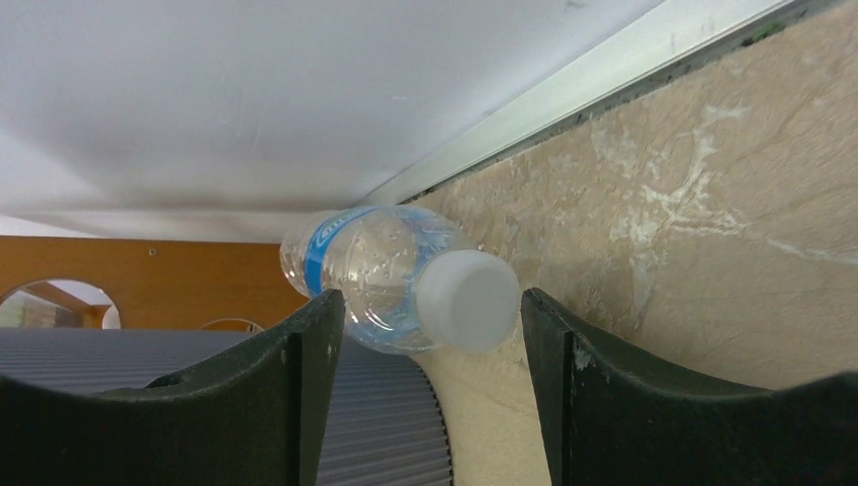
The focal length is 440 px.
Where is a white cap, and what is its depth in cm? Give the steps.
Pixel: (467, 301)
Opposite edges: (415, 285), (517, 312)
Size in the image = √((517 − 415)² + (312 − 285)²) = 106 px
Actual size ≈ 3.3 cm
Distance = focal length × actual size / size in the image = 440 × 3.3 / 106 = 13.7 cm
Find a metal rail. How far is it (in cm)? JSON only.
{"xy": [607, 71], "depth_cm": 15.0}
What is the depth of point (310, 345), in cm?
10.5
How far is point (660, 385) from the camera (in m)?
0.068
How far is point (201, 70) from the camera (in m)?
0.162
